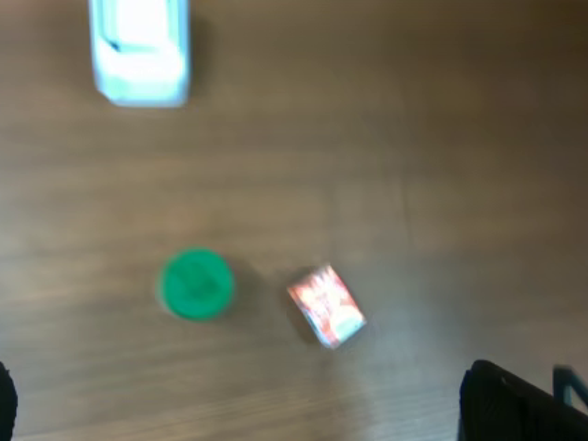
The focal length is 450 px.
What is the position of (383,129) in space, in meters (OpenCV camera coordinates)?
(0.115, -0.120, 0.605)

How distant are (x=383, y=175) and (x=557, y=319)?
302 millimetres

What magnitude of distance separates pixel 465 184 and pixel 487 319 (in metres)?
0.18

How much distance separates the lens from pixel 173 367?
1.495 ft

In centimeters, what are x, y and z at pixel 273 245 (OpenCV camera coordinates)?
(-2.5, 3.0, 52.2)

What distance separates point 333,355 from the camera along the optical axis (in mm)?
515

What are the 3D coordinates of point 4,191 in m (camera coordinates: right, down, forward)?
(-0.308, -0.032, 0.441)

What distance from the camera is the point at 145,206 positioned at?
19.10 inches

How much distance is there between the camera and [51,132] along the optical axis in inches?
18.51

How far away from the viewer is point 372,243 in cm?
56.3

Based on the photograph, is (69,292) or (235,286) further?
(235,286)

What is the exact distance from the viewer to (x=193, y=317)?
0.40 metres

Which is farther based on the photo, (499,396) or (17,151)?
(17,151)

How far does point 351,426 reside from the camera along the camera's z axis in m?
0.50

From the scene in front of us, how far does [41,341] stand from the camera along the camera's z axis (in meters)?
0.42

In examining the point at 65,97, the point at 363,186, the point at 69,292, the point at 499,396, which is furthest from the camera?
the point at 363,186

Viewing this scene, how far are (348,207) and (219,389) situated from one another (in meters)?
0.26

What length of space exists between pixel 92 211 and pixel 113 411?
0.21 metres

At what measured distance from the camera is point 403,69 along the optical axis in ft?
2.09

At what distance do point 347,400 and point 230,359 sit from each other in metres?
0.14

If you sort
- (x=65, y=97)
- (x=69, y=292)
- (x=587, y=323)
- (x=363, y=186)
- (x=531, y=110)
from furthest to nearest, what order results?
1. (x=531, y=110)
2. (x=587, y=323)
3. (x=363, y=186)
4. (x=65, y=97)
5. (x=69, y=292)

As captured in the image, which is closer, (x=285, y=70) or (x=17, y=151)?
(x=17, y=151)

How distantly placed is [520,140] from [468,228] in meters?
0.17
